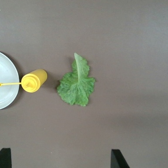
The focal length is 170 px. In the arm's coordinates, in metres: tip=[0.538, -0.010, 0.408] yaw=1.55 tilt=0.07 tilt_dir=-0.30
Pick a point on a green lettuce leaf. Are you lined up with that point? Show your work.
Green lettuce leaf: at (76, 84)
Going straight down, the gripper lands at: (71, 87)
Error right in the picture ≈ 0.016 m
Error up in the picture ≈ 0.010 m
Picture right, in the arm's axes = (cos(yaw), sin(yaw)) = (cos(1.55), sin(1.55)) = (0.021, 1.000)
Picture up, in the arm's axes = (-sin(yaw), cos(yaw)) = (-1.000, 0.021)
Move = error right × picture right + error up × picture up = 0.016 × (0.021, 1.000) + 0.010 × (-1.000, 0.021) = (-0.010, 0.016) m
Target = tip + move = (0.538, -0.010) + (-0.010, 0.016) = (0.528, 0.006) m
Length of the move = √((-0.010)² + 0.016²) = 0.019 m
Lined up (within 0.02 m)? 0.019 < 0.02, so yes
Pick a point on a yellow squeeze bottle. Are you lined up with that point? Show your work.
Yellow squeeze bottle: at (33, 80)
Going straight down, the gripper lands at: (71, 87)
Error right in the picture ≈ -0.088 m
Error up in the picture ≈ 0.039 m
Picture right, in the arm's axes = (cos(yaw), sin(yaw)) = (cos(1.55), sin(1.55)) = (0.021, 1.000)
Picture up, in the arm's axes = (-sin(yaw), cos(yaw)) = (-1.000, 0.021)
Move = error right × picture right + error up × picture up = -0.088 × (0.021, 1.000) + 0.039 × (-1.000, 0.021) = (-0.041, -0.087) m
Target = tip + move = (0.538, -0.010) + (-0.041, -0.087) = (0.497, -0.097) m
Length of the move = √((-0.041)² + (-0.087)²) = 0.096 m
Lined up (within 0.02 m)? 0.096 ≥ 0.02, so no
